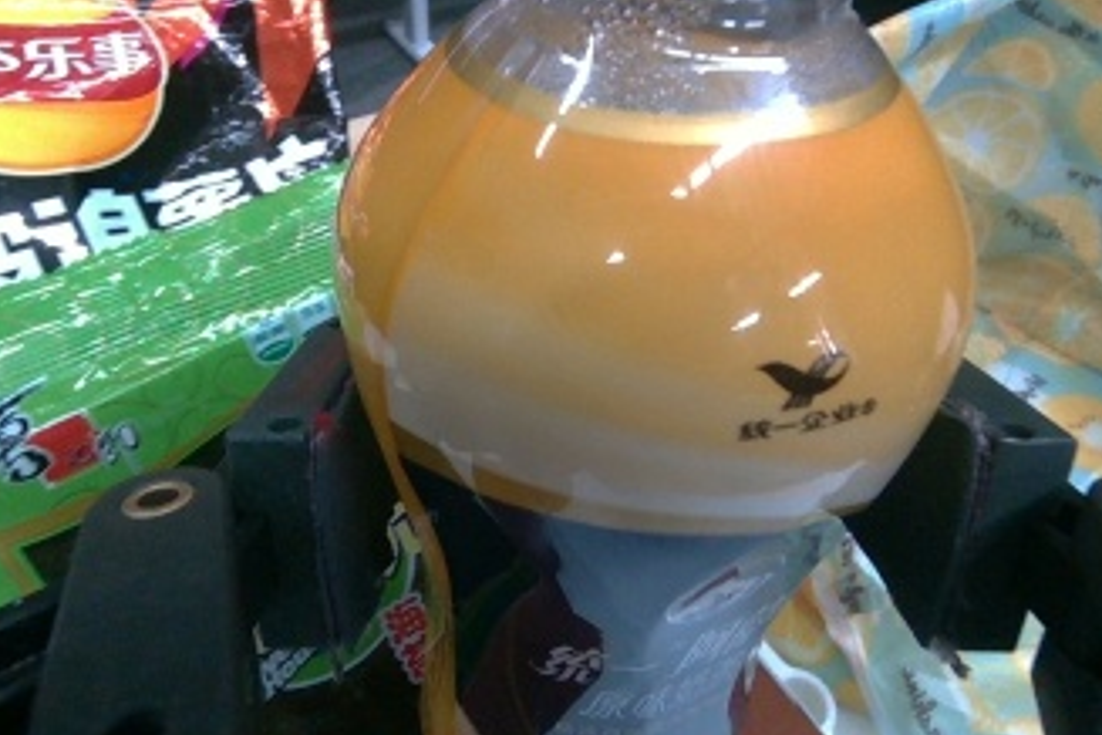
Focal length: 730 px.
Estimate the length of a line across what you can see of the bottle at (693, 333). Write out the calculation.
True span ~ 5.8 cm
Endpoints: (348, 333), (962, 333)
Span in pixels = 962 - 348 = 614 px
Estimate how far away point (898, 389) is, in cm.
6.4
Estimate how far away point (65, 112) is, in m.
0.153
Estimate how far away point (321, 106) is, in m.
0.182
